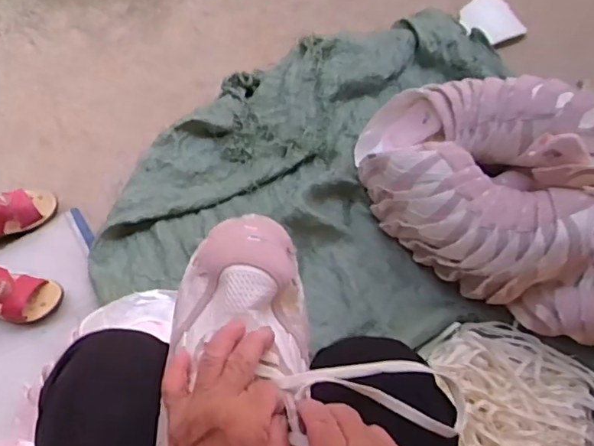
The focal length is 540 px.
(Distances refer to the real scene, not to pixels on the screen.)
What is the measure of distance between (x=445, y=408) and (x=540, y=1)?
128.2cm

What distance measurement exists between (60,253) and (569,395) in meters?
0.907

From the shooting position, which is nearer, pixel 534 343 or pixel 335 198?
pixel 534 343

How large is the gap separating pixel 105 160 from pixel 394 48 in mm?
661

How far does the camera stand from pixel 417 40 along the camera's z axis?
125.2 centimetres

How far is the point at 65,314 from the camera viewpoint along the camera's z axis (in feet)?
2.951

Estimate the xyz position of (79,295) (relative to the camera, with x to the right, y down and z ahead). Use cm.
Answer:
(-38.5, 12.9, 91.7)

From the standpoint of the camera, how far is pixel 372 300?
3.250 ft

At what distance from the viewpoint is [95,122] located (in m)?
1.156

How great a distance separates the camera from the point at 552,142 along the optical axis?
0.849 m

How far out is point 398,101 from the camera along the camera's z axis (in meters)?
1.070

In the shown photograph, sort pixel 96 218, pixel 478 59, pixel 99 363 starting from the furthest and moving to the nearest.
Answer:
pixel 478 59
pixel 96 218
pixel 99 363

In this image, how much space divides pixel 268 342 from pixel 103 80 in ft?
3.351

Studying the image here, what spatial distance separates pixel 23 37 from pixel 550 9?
127.1 centimetres

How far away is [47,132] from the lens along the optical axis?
1.144 m

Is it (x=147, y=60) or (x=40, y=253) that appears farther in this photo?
(x=147, y=60)

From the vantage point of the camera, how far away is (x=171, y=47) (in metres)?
1.268

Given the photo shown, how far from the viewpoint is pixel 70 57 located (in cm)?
125.5

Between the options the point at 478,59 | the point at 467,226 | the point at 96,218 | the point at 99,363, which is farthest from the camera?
the point at 478,59

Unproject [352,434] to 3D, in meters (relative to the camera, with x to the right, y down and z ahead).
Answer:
(0.034, 0.133, 0.334)

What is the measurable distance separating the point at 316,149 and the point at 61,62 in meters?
0.642

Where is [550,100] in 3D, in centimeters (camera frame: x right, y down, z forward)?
(39.3, -18.8, 90.9)
